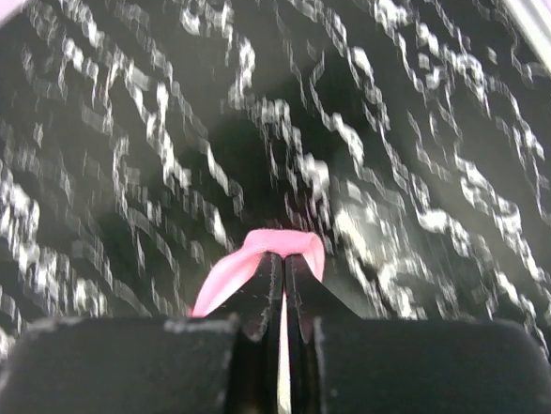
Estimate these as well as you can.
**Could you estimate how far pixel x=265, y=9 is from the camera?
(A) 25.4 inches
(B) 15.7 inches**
B

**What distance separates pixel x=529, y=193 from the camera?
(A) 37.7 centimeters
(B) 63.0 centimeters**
A

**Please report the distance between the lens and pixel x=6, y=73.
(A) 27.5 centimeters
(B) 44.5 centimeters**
B

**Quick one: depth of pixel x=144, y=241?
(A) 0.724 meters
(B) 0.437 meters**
B

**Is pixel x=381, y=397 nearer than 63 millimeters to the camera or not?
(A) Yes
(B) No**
A

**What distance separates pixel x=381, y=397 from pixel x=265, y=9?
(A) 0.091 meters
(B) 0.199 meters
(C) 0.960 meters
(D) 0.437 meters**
D

